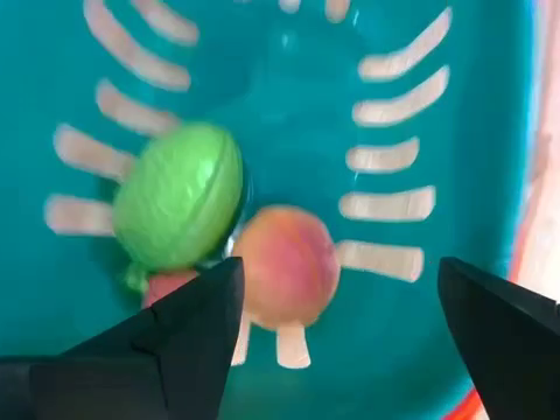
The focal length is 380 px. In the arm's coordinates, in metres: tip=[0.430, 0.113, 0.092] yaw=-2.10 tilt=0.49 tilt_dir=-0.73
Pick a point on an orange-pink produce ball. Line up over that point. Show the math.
Orange-pink produce ball: at (285, 246)
Going straight down, the gripper lands at: (326, 267)
Offset right in the image ≈ -0.019 m
Offset up in the image ≈ 0.009 m
Image right, in the arm's axes = (cos(yaw), sin(yaw)) = (cos(-2.10), sin(-2.10)) = (-0.505, -0.863)
Image up, in the arm's axes = (-sin(yaw), cos(yaw)) = (0.863, -0.505)
Move = offset right × image right + offset up × image up = -0.019 × (-0.505, -0.863) + 0.009 × (0.863, -0.505) = (0.017, 0.012) m
New position = tip + move = (0.430, 0.113) + (0.017, 0.012) = (0.447, 0.125) m
Length of the move = √(0.017² + 0.012²) = 0.021 m
Lined up before moving (within 0.02 m)? 0.021 ≥ 0.02, so no
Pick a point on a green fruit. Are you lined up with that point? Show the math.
Green fruit: at (181, 188)
Going straight down, the gripper lands at: (326, 267)
Offset right in the image ≈ -0.060 m
Offset up in the image ≈ 0.032 m
Image right, in the arm's axes = (cos(yaw), sin(yaw)) = (cos(-2.10), sin(-2.10)) = (-0.505, -0.863)
Image up, in the arm's axes = (-sin(yaw), cos(yaw)) = (0.863, -0.505)
Move = offset right × image right + offset up × image up = -0.060 × (-0.505, -0.863) + 0.032 × (0.863, -0.505) = (0.058, 0.036) m
New position = tip + move = (0.430, 0.113) + (0.058, 0.036) = (0.488, 0.149) m
Length of the move = √(0.058² + 0.036²) = 0.068 m
Lined up (within 0.02 m)? 0.068 ≥ 0.02, so no
